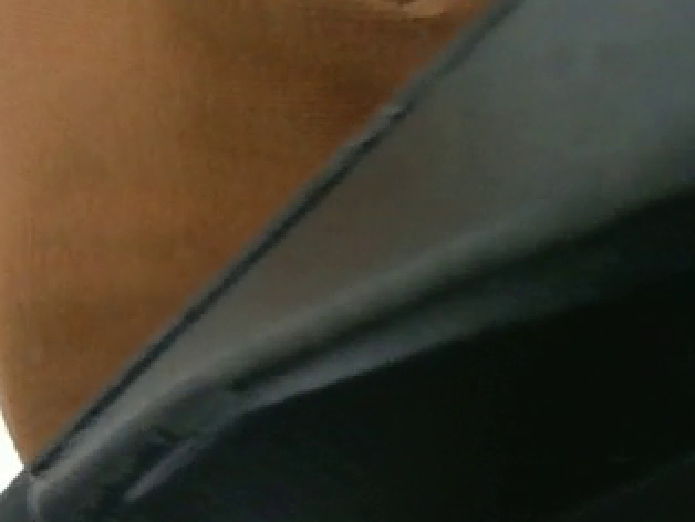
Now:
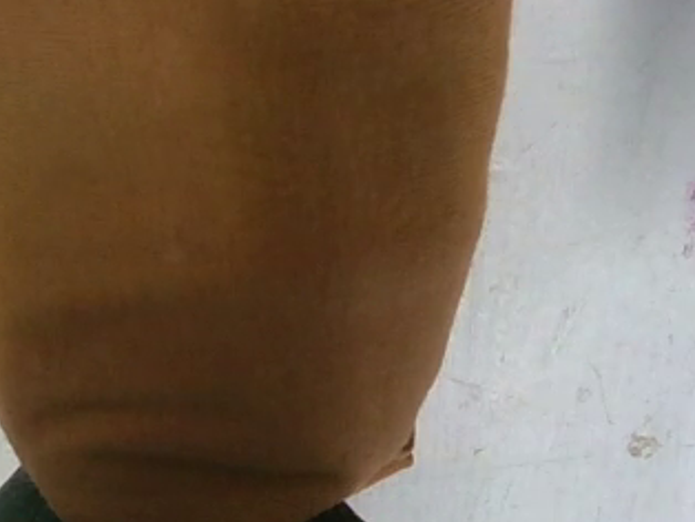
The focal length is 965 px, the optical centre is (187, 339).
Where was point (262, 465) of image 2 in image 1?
moved
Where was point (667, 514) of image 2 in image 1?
hidden
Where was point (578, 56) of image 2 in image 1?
out of view
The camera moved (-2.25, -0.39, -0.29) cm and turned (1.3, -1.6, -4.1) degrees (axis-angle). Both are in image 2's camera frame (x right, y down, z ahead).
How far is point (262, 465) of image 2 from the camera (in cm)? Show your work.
In image 1: it moved, so can't triangulate
Depth by eye ≈ 10.0 cm
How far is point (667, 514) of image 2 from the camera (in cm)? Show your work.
In image 1: hidden, so can't triangulate
Depth by eye ≈ 16.5 cm
